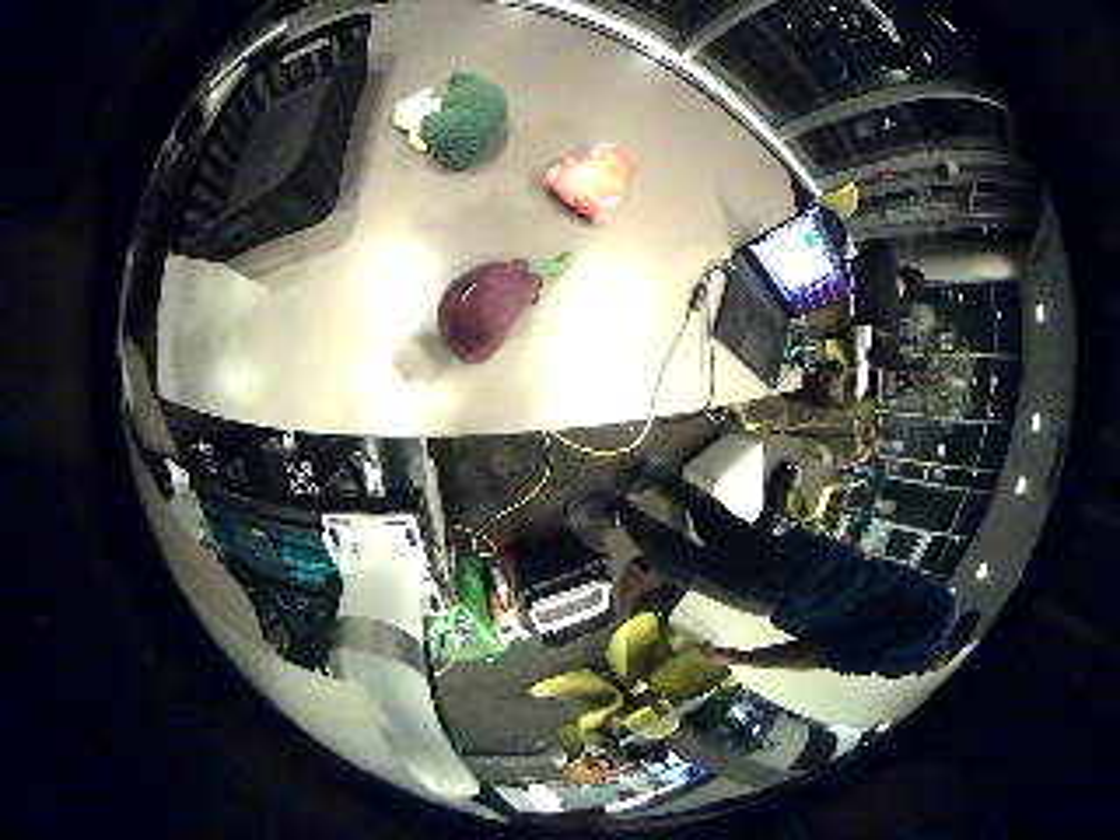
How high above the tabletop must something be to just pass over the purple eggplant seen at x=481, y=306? 3.3 inches
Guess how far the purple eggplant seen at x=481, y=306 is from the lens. 10.2 inches
